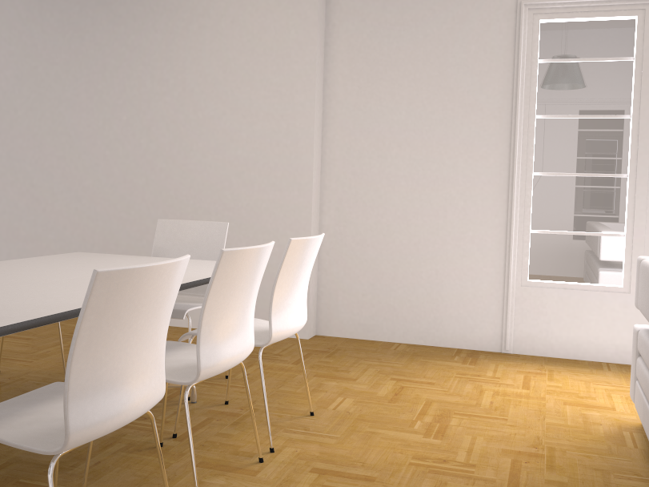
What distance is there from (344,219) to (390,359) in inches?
46.4

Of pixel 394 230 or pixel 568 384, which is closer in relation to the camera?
pixel 568 384

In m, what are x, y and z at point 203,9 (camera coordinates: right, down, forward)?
(-0.94, -1.82, 5.50)

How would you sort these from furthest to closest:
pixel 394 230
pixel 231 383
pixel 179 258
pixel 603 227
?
pixel 394 230 > pixel 603 227 > pixel 231 383 > pixel 179 258

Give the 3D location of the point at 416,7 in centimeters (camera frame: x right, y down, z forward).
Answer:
(68, -173, 518)

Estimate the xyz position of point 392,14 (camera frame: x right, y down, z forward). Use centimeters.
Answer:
(51, -170, 524)

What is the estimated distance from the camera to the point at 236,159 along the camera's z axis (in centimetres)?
549

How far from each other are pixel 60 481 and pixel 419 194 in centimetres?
331

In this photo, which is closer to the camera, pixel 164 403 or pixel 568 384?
pixel 164 403

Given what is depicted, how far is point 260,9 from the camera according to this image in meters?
5.36

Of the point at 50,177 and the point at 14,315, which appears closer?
the point at 14,315

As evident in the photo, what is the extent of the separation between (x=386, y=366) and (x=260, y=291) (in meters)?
1.31

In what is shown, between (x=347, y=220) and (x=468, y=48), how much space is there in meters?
1.54

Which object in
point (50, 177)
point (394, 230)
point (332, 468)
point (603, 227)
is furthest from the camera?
point (50, 177)

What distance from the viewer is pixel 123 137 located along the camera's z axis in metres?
5.79

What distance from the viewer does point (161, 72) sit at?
222 inches

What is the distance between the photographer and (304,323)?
3436 mm

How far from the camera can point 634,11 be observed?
4746 millimetres

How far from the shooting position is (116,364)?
193 centimetres

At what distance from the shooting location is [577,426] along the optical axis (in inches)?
140

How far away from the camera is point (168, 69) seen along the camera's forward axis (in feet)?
18.5

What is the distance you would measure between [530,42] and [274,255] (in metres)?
2.42

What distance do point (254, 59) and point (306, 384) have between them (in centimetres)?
282
